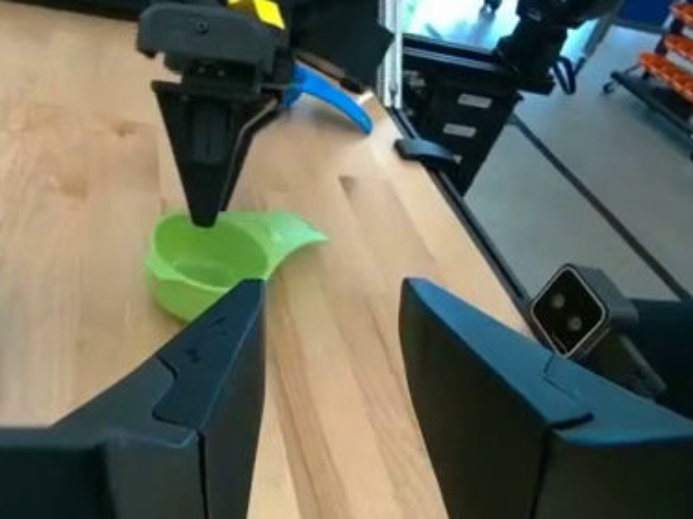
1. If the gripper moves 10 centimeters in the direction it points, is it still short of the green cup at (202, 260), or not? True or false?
true
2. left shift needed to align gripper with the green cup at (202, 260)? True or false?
true
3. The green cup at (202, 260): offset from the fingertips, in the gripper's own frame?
left 5.3 centimeters, down 9.0 centimeters, forward 21.8 centimeters
